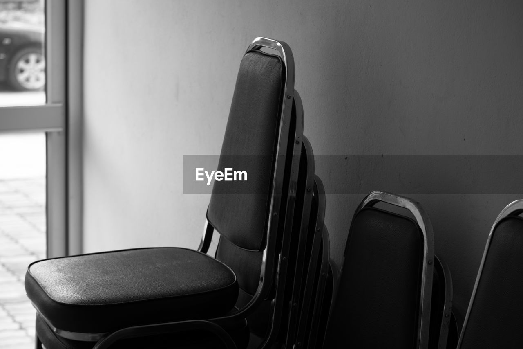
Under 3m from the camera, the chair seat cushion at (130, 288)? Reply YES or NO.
YES
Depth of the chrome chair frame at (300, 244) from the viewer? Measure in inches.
83in
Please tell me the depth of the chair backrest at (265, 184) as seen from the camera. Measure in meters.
2.09m
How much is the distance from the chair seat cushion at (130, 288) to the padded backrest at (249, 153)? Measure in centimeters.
39cm
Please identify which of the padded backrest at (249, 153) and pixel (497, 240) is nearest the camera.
Pixel (497, 240)
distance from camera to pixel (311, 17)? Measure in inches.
89in
